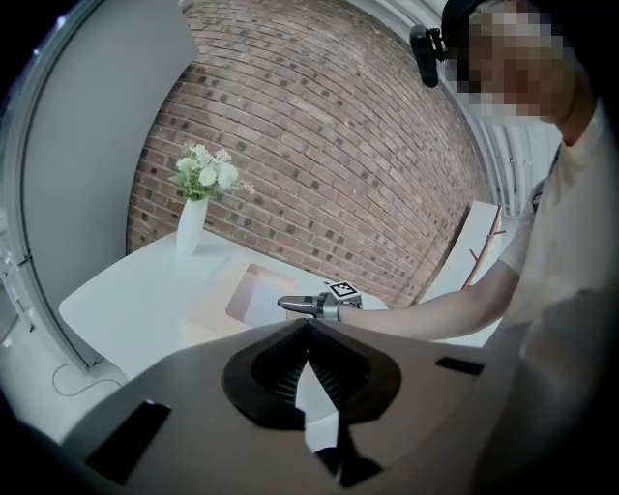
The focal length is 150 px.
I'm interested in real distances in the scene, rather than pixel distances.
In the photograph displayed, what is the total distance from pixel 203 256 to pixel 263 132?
0.55 meters

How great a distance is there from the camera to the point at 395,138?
0.62 metres

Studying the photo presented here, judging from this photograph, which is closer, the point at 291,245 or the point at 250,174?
the point at 250,174

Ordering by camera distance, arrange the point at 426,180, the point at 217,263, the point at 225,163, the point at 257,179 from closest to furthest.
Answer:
the point at 225,163
the point at 217,263
the point at 257,179
the point at 426,180

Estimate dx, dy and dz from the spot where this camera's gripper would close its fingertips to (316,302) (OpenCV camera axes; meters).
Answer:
(0.013, 0.066, 0.202)

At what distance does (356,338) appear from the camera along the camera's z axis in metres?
0.07

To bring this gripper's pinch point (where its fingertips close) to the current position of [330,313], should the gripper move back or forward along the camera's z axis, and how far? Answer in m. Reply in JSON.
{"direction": "forward", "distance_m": 0.164}

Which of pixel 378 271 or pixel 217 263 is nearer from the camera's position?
pixel 217 263

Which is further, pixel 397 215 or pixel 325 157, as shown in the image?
pixel 397 215

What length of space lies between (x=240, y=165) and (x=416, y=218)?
3.511ft

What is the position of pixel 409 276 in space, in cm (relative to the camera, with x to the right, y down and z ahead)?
(83.0, 23.3, 103.4)

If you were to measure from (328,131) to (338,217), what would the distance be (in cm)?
41.4

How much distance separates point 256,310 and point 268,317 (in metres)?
0.04

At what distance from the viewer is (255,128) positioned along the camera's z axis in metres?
0.49

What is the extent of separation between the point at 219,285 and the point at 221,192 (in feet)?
1.49

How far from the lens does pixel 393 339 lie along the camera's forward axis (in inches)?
2.69

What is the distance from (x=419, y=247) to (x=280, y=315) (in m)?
1.09

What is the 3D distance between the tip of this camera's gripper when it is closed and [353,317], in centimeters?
19.6

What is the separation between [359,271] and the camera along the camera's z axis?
881mm

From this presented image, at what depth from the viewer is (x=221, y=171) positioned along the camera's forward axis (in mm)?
313

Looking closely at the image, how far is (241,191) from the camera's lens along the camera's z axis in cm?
57.9

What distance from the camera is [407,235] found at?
87.2 centimetres

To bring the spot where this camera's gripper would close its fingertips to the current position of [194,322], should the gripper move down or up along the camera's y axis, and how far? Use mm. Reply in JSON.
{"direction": "down", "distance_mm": 82}

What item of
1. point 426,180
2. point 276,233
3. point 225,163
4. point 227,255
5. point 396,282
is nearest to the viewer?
point 225,163

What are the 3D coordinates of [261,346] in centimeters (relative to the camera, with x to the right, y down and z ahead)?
(-2.4, 5.1, 6.6)

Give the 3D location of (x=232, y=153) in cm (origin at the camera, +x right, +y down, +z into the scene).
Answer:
(-31.3, -40.1, 51.2)

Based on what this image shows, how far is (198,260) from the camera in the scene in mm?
402
